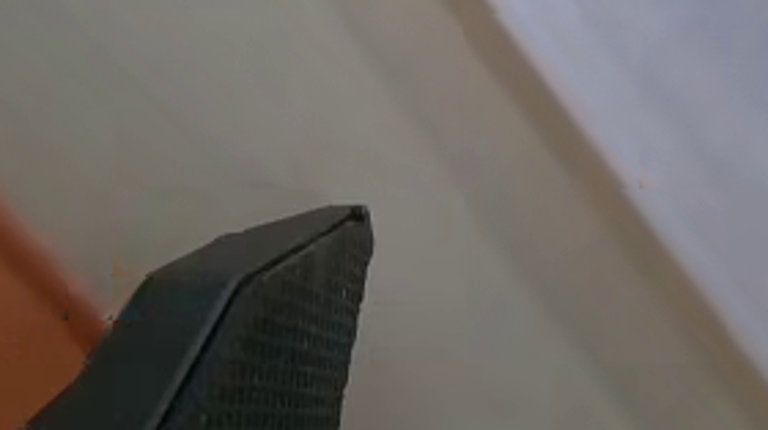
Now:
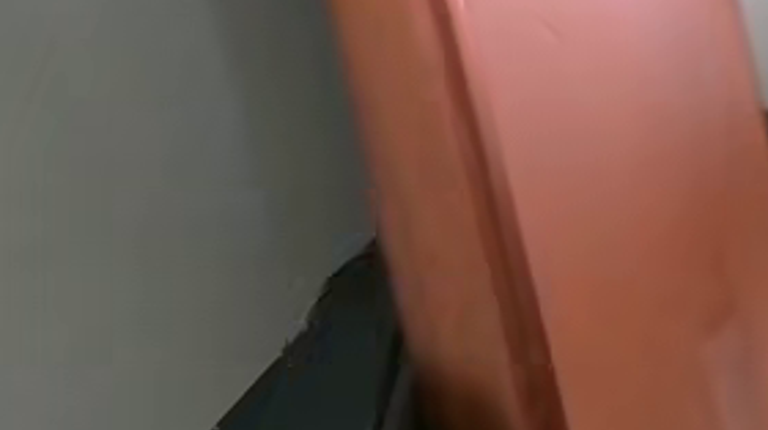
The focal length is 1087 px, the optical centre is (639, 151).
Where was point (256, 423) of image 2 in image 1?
on the gripper
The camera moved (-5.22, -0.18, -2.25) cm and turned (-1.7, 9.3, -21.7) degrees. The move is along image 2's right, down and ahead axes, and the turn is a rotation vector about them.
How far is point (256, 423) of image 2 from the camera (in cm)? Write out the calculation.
In image 1: it moves with the camera, so can't triangulate
Depth ~ 6.8 cm
